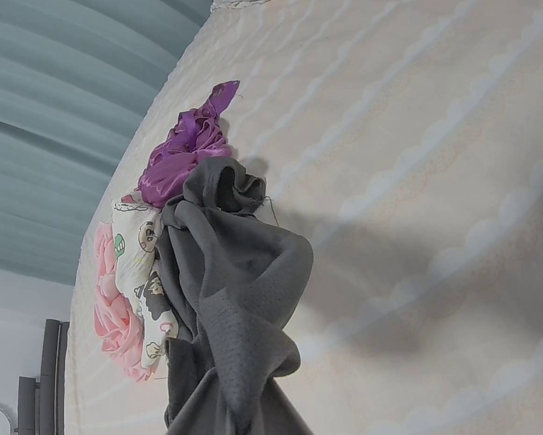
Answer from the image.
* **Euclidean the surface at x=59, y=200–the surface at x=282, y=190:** 79.9 inches
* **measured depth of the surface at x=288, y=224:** 9.2 inches
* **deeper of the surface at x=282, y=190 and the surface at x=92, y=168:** The surface at x=92, y=168
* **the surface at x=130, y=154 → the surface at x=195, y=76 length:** 21.1 inches
